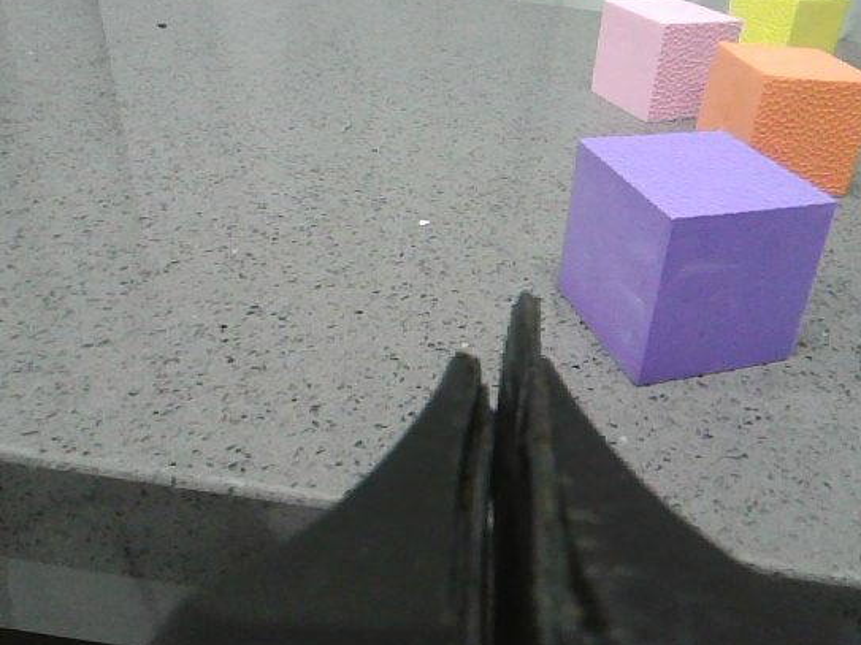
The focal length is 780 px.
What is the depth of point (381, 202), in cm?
33.9
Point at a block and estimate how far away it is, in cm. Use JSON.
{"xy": [695, 238], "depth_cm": 22.3}
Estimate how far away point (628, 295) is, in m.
0.242
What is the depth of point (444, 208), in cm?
34.1
